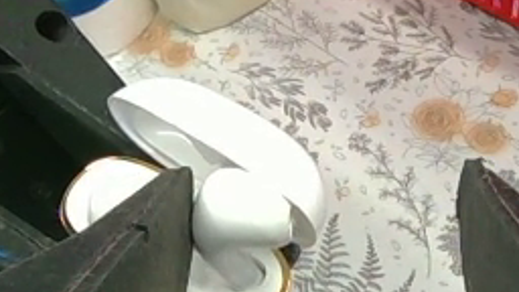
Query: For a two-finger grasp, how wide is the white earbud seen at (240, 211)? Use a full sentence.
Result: The width across the white earbud seen at (240, 211) works out to 17 mm.
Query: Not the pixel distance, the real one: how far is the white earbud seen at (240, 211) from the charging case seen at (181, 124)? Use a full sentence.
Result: The estimated distance from the charging case seen at (181, 124) to the white earbud seen at (240, 211) is 24 mm.
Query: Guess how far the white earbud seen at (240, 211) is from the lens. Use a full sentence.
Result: The camera sees the white earbud seen at (240, 211) at a depth of 145 mm.
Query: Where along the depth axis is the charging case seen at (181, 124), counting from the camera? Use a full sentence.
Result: The charging case seen at (181, 124) appears at a camera distance of 159 mm.
